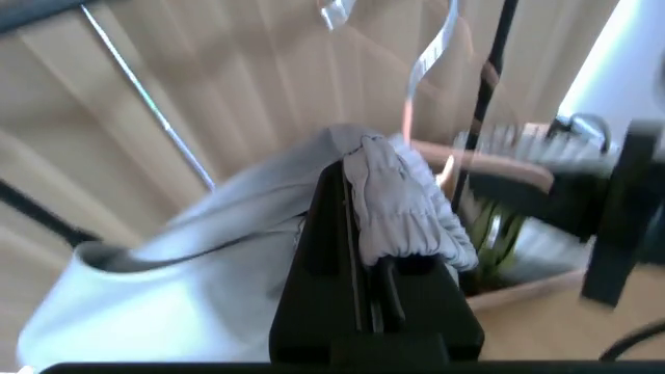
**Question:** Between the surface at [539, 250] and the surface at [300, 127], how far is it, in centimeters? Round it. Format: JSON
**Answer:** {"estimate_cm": 66}

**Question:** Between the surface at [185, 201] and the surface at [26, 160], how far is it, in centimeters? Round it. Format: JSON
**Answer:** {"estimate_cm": 35}

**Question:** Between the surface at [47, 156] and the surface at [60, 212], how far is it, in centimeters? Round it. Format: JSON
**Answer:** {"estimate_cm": 14}

